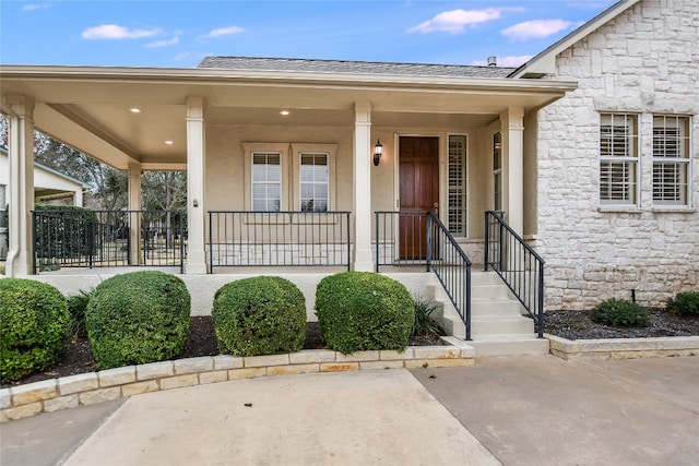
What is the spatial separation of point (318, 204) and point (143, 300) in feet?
14.3

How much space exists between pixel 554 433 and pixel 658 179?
18.2ft

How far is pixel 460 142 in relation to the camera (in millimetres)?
7582

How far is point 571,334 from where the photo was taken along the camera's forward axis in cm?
493

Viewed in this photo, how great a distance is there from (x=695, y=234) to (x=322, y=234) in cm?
607

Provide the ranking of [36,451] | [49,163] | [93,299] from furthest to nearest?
[49,163], [93,299], [36,451]

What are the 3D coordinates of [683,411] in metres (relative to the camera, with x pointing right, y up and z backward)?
(2.55, -1.37, -3.08)

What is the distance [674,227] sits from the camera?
20.8 ft

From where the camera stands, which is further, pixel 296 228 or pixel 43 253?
pixel 296 228

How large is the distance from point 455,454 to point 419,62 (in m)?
7.72

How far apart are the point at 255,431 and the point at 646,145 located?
690 centimetres

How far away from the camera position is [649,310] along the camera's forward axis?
607cm

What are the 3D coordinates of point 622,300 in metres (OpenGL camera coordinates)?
(3.83, -0.95, -5.67)

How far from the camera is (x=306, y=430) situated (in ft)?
8.93

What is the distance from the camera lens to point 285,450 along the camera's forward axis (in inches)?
97.0

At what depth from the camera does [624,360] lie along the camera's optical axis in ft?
14.7

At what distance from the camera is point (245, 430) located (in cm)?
271

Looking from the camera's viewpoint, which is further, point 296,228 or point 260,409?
point 296,228

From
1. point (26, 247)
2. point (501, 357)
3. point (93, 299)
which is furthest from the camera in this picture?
point (26, 247)

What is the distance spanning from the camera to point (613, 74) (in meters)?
6.27

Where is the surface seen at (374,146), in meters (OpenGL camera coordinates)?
(0.45, 1.59, -7.46)

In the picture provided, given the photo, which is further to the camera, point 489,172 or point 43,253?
point 489,172

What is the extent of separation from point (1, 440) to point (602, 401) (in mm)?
4382
